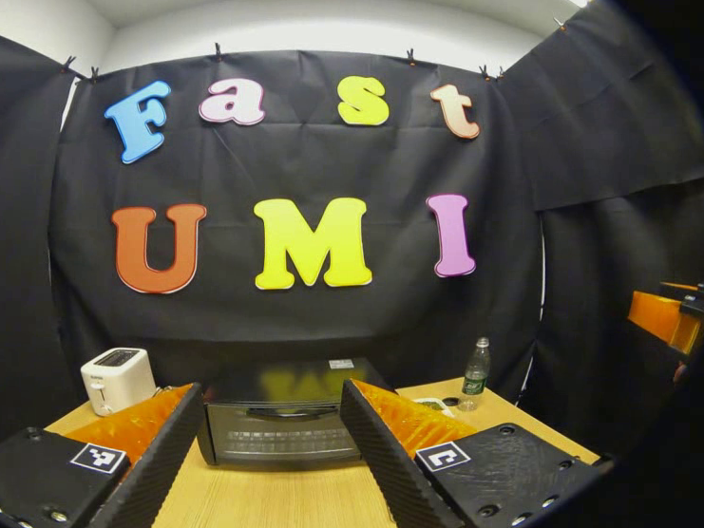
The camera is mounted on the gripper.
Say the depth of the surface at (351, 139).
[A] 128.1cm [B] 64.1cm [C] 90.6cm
[C] 90.6cm
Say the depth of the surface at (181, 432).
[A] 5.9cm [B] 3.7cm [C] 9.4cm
[C] 9.4cm
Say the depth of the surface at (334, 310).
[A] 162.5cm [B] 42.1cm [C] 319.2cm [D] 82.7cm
[D] 82.7cm
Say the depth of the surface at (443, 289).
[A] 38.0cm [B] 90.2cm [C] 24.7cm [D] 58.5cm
[B] 90.2cm
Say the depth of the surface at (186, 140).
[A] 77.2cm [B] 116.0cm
[A] 77.2cm
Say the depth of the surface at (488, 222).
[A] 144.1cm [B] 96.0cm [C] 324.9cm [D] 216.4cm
[B] 96.0cm
